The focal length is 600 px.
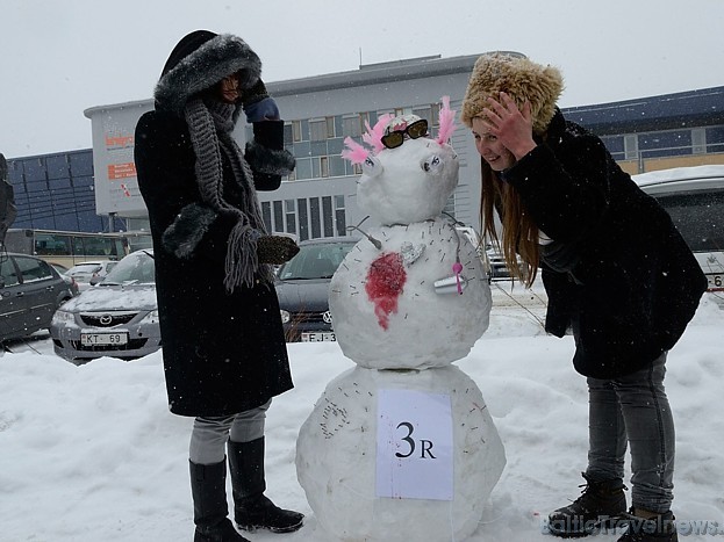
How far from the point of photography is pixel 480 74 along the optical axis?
1937 millimetres

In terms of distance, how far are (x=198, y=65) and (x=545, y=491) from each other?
2.24 meters

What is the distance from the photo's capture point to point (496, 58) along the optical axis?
1939 mm

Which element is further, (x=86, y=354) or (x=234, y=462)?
(x=86, y=354)

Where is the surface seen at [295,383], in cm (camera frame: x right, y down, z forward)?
(-40, 69, 367)

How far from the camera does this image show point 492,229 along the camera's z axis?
7.05 feet

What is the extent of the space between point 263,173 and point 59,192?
37792 mm

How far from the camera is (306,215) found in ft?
81.3

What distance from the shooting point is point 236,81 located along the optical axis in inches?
88.6

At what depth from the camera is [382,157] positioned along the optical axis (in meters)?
2.12

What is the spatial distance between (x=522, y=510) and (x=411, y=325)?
106cm

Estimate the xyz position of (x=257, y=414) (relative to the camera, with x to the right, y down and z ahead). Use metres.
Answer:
(-0.42, 0.57, 2.40)

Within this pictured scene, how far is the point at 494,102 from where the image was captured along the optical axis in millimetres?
1829

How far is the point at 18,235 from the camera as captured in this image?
19949mm

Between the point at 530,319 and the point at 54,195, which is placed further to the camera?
the point at 54,195

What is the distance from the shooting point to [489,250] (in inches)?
91.4

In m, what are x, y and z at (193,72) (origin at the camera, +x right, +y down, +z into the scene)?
(-0.57, -0.68, 2.05)

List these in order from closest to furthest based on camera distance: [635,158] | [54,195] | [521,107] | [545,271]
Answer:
[521,107] < [545,271] < [635,158] < [54,195]

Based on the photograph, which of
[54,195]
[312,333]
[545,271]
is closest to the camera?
[545,271]

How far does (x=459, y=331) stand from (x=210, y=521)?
1.13 meters

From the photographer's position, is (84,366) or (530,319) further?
(530,319)

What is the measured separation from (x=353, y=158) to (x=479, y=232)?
1.76 ft

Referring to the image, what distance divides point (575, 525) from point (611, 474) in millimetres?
255
